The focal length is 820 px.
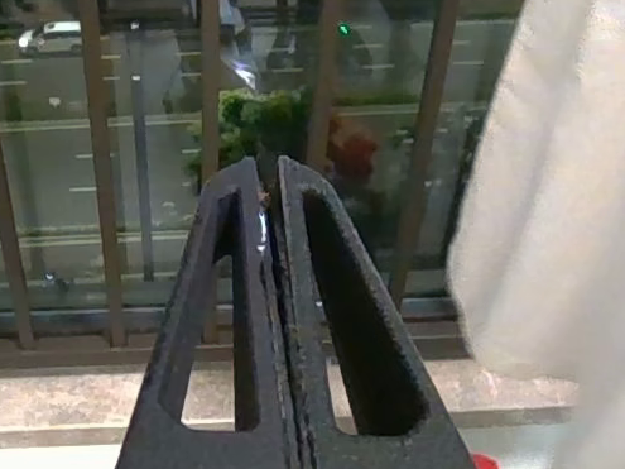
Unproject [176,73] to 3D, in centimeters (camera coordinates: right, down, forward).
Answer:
(-16.2, -18.9, 95.7)

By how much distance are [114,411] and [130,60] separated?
52.2 centimetres

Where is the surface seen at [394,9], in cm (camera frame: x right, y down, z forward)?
(8.9, -25.4, 95.0)

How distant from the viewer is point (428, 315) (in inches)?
48.55

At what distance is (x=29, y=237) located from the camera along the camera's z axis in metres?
1.08

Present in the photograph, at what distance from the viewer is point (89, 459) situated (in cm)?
123.2

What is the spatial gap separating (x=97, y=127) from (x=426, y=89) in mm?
397

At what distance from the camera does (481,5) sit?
3.158 feet

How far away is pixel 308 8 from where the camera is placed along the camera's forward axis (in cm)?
93.1

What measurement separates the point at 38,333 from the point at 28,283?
96mm

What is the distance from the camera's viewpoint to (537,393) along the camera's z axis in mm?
1171

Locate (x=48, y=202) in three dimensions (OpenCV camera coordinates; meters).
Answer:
(-0.349, -0.042, 1.051)

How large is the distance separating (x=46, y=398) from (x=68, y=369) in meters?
0.06

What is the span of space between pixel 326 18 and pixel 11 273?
1.787ft

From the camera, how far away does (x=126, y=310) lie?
1.18m

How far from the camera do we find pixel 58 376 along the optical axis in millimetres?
1200

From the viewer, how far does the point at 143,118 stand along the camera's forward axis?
3.245 feet
